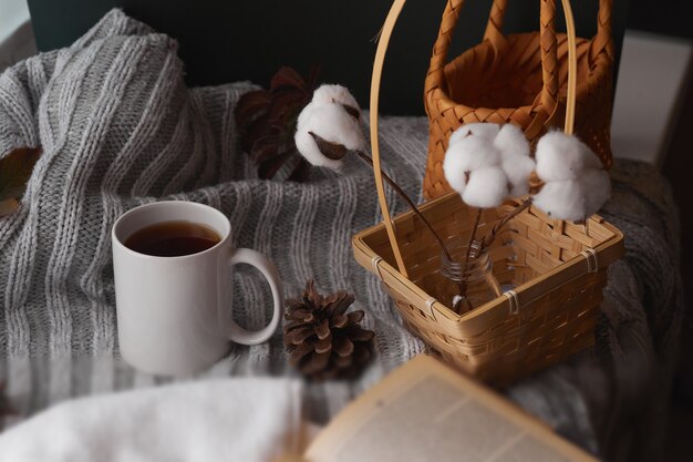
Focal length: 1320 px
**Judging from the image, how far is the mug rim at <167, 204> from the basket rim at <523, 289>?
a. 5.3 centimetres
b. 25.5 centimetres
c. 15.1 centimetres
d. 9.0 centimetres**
b

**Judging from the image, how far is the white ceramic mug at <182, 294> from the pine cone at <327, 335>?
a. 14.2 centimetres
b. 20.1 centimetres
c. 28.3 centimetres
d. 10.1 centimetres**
d

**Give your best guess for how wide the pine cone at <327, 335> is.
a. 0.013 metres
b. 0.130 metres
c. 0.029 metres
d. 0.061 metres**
d

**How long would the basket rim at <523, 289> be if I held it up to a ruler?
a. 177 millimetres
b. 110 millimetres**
a

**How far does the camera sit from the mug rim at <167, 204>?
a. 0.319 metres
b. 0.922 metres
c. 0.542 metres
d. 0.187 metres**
b

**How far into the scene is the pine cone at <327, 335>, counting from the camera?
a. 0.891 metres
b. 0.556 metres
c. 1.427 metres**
a

